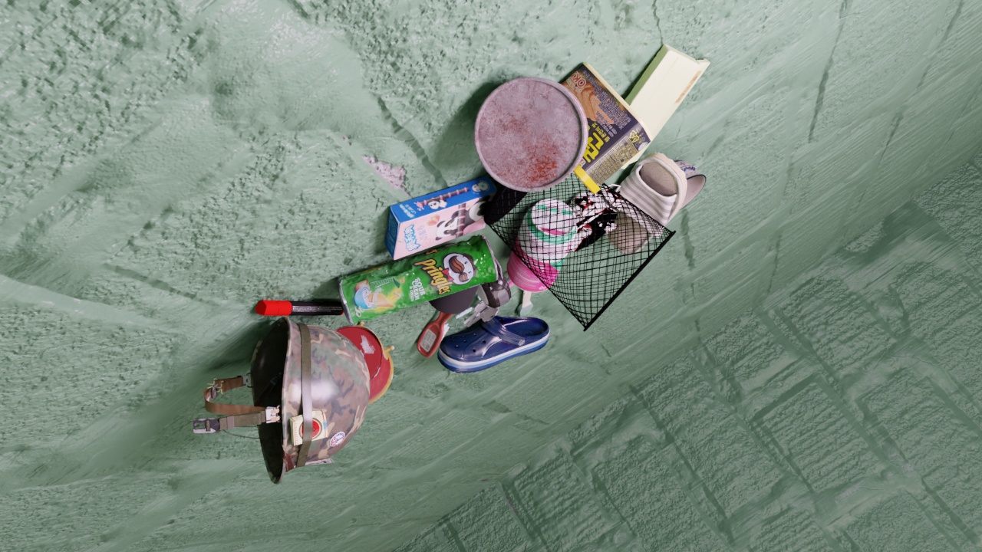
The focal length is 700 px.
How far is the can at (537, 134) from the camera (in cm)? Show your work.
Edges: (530, 77), (530, 192)
Actual size across the line of sight ≈ 13.6 cm
Size in the image = 192 - 77 = 115 px
Distance = focal length · actual size / size in the image = 700 · 13.6 / 115 = 82.8 cm
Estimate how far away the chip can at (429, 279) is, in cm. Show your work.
Edges: (341, 302), (493, 255)
Actual size across the line of sight ≈ 22.7 cm
Size in the image = √((493 - 341)² + (302 - 255)²) = 159 px
Distance = focal length · actual size / size in the image = 700 · 22.7 / 159 = 99.9 cm
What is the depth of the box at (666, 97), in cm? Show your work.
Edges: (707, 60), (649, 138)
Actual size across the line of sight ≈ 14.4 cm
Size in the image = √((707 - 649)² + (138 - 60)²) = 97 px
Distance = focal length · actual size / size in the image = 700 · 14.4 / 97 = 103.9 cm
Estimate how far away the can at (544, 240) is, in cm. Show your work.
Edges: (568, 204), (516, 285)
Actual size across the line of sight ≈ 16.0 cm
Size in the image = √((568 - 516)² + (285 - 204)²) = 96 px
Distance = focal length · actual size / size in the image = 700 · 16.0 / 96 = 116.7 cm
